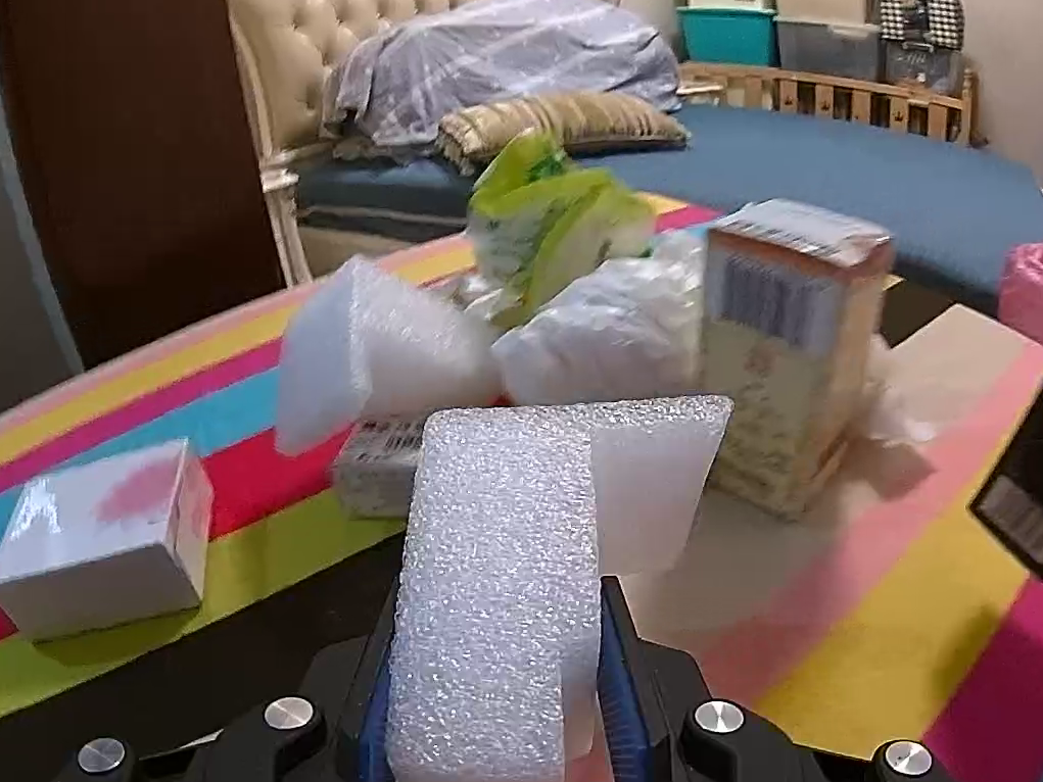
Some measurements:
> which direction in depth does the white box at pixel (106, 540) travel to get to the pink bag at pixel (1037, 277): farther from the camera or closer to it?
Farther
> Direction check: does moving the bubble wrap block at pixel (373, 346) to the white box at pixel (106, 540) mean going left or right in the image?
Left
> So the gripper opens to 40 mm. Is the bubble wrap block at pixel (373, 346) narrow enough for it? (Y/N)
N
> Horizontally in the photo, is the path from the white box at pixel (106, 540) to the pink bag at pixel (1037, 277) to the right or to the left?
Right
> Toward the bubble wrap block at pixel (373, 346): does the pink bag at pixel (1037, 277) go closer to the camera or farther from the camera?
Closer
> vertically in the picture, does the white box at pixel (106, 540) go down or up to reach the pink bag at pixel (1037, 277)?
Up
